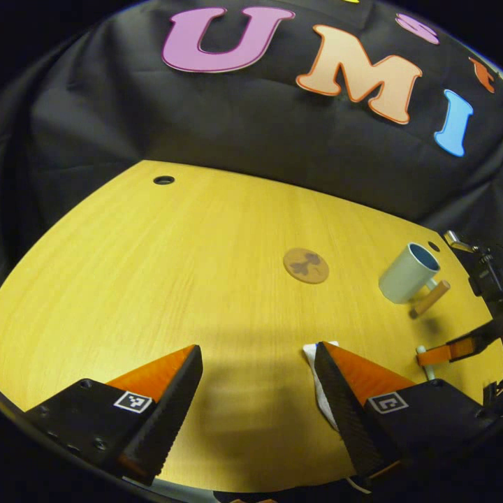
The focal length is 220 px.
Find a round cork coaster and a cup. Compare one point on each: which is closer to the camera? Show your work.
Round cork coaster: at (306, 264), depth ≈ 35.3 cm
Cup: at (409, 274), depth ≈ 30.4 cm
Compare the depths: 30.4 < 35.3
Closer: cup
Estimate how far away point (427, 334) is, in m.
0.289
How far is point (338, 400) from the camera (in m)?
0.085
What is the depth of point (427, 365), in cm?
22.6
